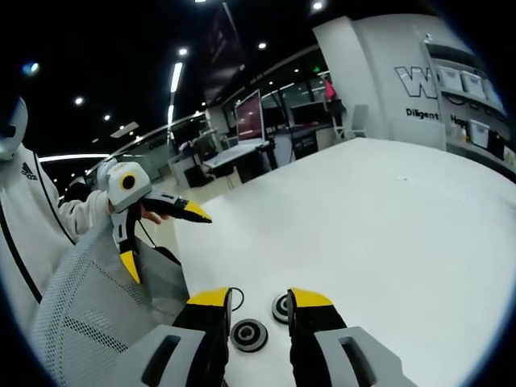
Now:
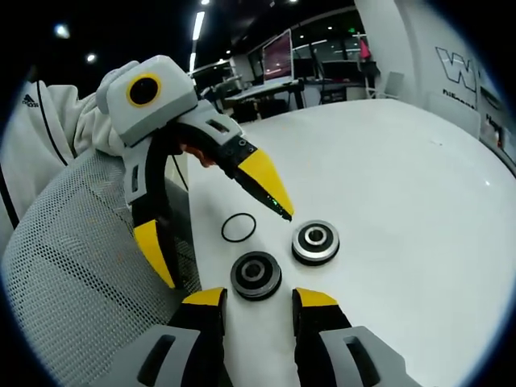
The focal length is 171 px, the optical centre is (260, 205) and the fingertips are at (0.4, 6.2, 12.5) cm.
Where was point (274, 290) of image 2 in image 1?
[263, 344]
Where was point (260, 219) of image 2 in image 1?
[246, 292]
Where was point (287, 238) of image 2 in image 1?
[269, 305]
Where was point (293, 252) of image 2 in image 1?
[275, 317]
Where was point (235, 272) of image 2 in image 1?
[233, 334]
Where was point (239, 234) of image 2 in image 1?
[232, 305]
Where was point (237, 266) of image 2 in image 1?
[234, 330]
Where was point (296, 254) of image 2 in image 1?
[277, 318]
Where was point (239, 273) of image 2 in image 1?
[236, 335]
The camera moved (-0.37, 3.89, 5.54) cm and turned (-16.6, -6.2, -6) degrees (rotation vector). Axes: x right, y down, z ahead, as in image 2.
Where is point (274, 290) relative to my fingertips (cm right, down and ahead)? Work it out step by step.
Match in image 1: (263, 344)
Lens distortion: too large to triangulate
Estimated depth ≈ 12.6 cm
Right of the camera ≈ 1.1 cm
Down from the camera ≈ 6.9 cm
From the fingertips = (right, down, depth) - fingertips = (1.1, 6.9, 12.6) - (0.4, 6.2, 12.5) = (0.7, 0.7, 0.1) cm
Is that point where the fingertips would close? yes
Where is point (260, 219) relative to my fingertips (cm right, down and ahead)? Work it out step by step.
Match in image 1: (246, 292)
Lens distortion: too large to triangulate
Estimated depth ≈ 19.9 cm
Right of the camera = (x - centre x) · depth / focal length = (260 - 260) · 19.9 / 171 = 0.0 cm
Down from the camera = (y - centre y) · depth / focal length = (219 - 205) · 19.9 / 171 = 1.6 cm
From the fingertips = (right, down, depth) - fingertips = (0.0, 1.6, 19.9) - (0.4, 6.2, 12.5) = (-0.4, -4.6, 7.4) cm
Is that point where the fingertips would close? no
